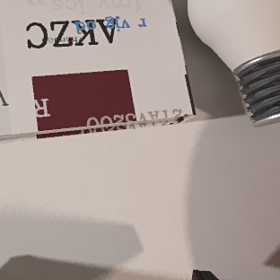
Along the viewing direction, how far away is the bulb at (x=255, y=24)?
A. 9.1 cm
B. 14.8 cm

B

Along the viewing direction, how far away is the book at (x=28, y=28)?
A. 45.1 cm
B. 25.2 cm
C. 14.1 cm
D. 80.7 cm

C

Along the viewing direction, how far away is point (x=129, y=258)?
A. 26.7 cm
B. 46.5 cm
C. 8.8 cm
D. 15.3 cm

D

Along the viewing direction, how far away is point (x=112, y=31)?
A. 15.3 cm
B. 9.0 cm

A

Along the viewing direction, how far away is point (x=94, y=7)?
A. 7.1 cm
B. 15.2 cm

B

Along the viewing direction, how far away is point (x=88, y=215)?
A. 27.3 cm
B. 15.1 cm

B

